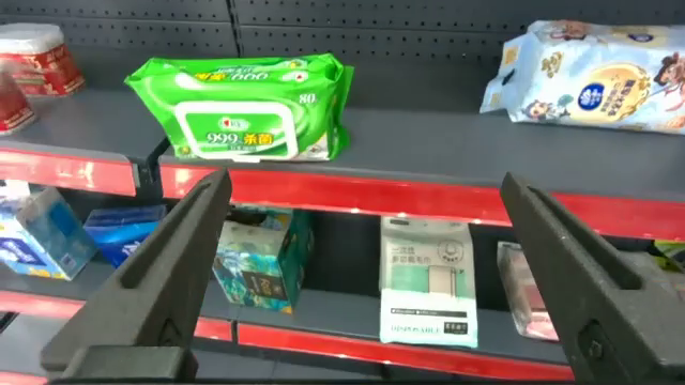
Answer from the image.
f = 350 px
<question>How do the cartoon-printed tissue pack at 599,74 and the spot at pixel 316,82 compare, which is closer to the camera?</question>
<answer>the spot at pixel 316,82</answer>
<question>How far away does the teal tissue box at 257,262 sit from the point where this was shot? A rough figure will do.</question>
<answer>approx. 58 cm</answer>
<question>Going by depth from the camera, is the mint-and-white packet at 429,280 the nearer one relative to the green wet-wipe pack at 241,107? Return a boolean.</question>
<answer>false</answer>
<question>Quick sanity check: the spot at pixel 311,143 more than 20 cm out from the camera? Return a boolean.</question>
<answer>true</answer>
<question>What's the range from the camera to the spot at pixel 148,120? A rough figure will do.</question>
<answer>approx. 46 cm</answer>
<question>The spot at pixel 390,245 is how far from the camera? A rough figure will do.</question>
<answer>approx. 66 cm</answer>
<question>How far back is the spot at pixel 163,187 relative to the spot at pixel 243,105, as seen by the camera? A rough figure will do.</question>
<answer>approx. 9 cm</answer>
